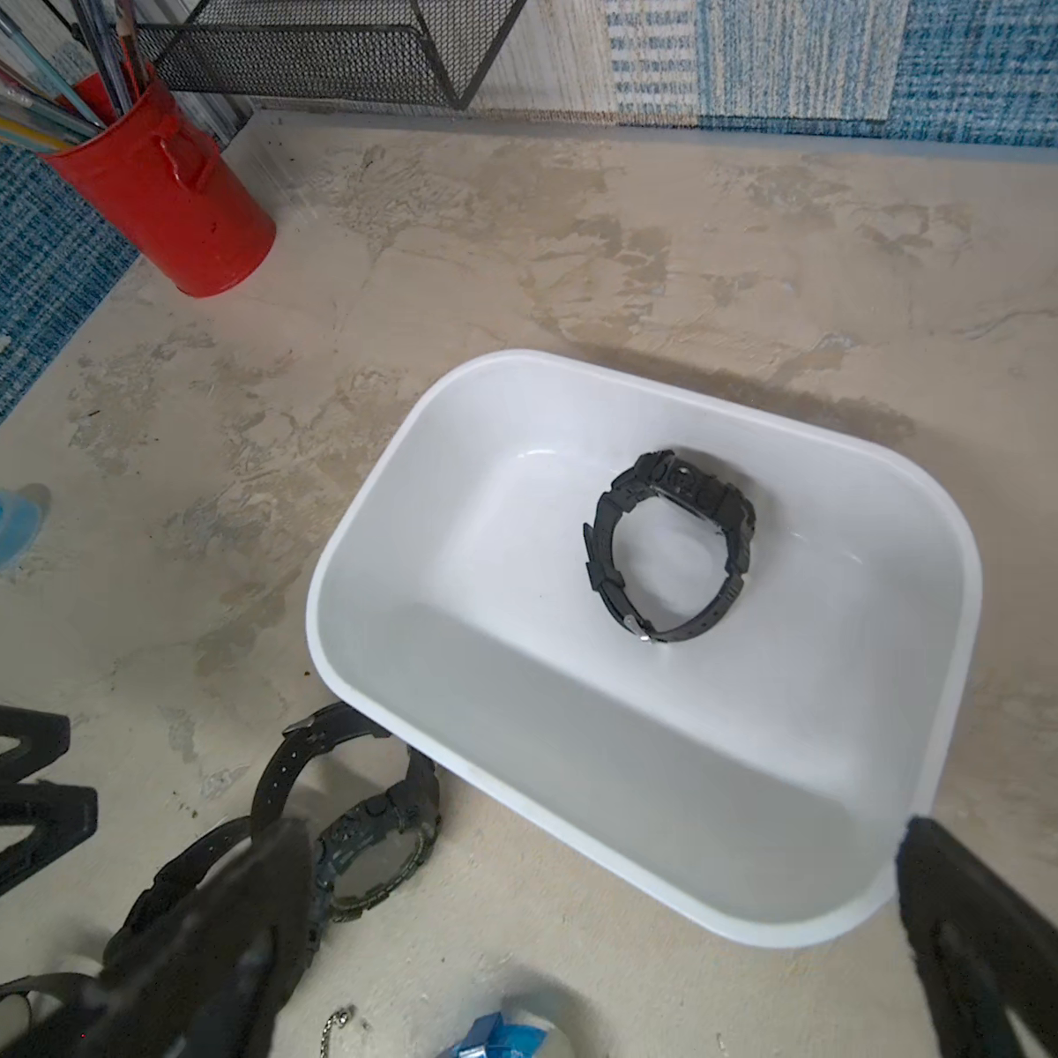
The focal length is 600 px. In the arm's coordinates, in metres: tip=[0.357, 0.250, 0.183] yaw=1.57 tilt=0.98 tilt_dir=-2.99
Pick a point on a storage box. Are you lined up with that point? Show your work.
Storage box: pixel (358, 566)
Where the gripper would land if lowered vertically: (683, 870)
Offset right in the picture: about -0.147 m
Offset up in the picture: about 0.115 m
Picture right, in the arm's axes = (cos(yaw), sin(yaw)) = (cos(1.57), sin(1.57)) = (0.001, 1.000)
Picture up, in the arm's axes = (-sin(yaw), cos(yaw)) = (-1.000, 0.001)
Move = offset right * picture right + offset up * picture up = -0.147 * (0.001, 1.000) + 0.115 * (-1.000, 0.001) = (-0.115, -0.147) m
New position = tip + move = (0.357, 0.250) + (-0.115, -0.147) = (0.242, 0.103) m
Distance to move = sqrt((-0.115)^2 + (-0.147)^2) = 0.187 m
Lined up (within 0.02 m)? 0.187 >= 0.02, so no
